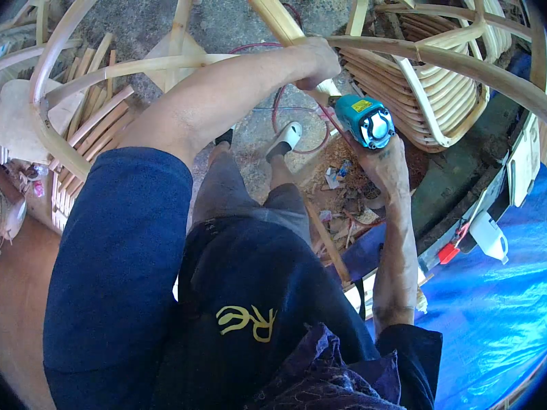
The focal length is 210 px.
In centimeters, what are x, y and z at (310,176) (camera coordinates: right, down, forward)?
(24.1, -18.7, 135.3)

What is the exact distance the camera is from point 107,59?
58.5 cm

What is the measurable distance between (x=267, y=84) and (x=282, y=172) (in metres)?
0.715

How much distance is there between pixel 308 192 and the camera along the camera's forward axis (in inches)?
56.40

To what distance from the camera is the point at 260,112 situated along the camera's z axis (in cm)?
101.4

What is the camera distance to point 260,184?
1321mm

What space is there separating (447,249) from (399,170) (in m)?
0.896

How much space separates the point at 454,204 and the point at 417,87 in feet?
1.667

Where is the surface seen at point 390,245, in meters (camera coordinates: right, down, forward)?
(0.193, 0.067, 0.303)

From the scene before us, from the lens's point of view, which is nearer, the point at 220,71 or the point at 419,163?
the point at 220,71

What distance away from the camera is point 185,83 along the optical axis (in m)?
0.169

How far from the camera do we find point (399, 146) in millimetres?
278

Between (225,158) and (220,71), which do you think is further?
(225,158)

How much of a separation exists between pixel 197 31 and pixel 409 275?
1.134 meters

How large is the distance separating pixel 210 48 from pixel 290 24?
734 mm

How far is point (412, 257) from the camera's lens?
290 mm

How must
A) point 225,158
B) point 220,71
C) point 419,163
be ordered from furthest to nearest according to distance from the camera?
1. point 419,163
2. point 225,158
3. point 220,71

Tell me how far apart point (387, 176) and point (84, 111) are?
1250 mm

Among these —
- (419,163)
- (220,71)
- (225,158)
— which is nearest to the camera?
(220,71)

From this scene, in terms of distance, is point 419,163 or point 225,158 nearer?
point 225,158

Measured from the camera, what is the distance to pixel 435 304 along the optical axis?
1.075 meters

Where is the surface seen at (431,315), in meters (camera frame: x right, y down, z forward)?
(1.191, 0.844, 1.076)

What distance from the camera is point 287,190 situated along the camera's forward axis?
0.839 meters
